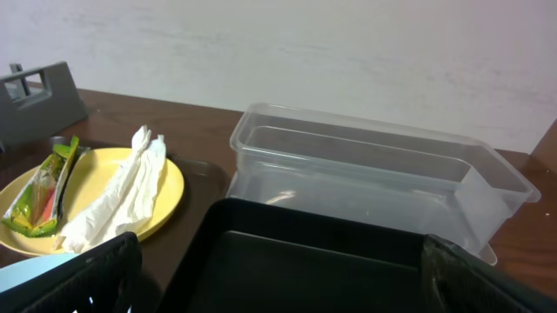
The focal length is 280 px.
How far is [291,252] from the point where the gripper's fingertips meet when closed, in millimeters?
221

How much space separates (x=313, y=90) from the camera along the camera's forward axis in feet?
1.916

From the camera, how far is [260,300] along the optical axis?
0.253 m

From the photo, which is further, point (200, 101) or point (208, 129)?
point (200, 101)

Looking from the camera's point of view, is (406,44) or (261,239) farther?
(406,44)

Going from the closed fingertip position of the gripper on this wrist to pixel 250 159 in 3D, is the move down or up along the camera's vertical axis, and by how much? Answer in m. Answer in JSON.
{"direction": "up", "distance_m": 0.030}

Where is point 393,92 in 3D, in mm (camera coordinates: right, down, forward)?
(240, -128, 574)

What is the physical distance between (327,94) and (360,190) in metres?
0.287

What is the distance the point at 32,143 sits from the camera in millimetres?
405

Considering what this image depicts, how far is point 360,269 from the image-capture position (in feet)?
0.967

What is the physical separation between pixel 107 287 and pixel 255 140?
309 millimetres

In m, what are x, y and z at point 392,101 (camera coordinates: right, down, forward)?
(0.242, -0.112, 0.583)

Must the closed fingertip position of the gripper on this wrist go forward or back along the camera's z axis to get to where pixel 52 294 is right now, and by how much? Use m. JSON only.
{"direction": "back", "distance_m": 0.027}

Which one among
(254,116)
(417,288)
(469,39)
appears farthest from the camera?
(469,39)

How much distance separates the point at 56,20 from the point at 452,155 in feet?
2.430

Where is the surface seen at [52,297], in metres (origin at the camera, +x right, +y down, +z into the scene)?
(-0.054, 0.035, 0.068)

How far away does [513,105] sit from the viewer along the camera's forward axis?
570 millimetres

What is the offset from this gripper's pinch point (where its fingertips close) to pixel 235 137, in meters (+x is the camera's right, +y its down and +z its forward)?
(-0.043, -0.053, 0.205)

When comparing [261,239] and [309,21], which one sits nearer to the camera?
[261,239]

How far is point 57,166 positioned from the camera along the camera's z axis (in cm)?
33.0

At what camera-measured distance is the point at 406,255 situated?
0.996 feet

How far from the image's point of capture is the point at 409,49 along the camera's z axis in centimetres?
53.2

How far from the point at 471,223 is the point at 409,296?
5.67 inches

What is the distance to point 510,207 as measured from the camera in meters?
0.287

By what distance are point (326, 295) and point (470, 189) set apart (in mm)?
242

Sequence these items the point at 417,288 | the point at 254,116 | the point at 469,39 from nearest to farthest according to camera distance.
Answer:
the point at 417,288 → the point at 254,116 → the point at 469,39

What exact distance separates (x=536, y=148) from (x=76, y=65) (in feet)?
3.290
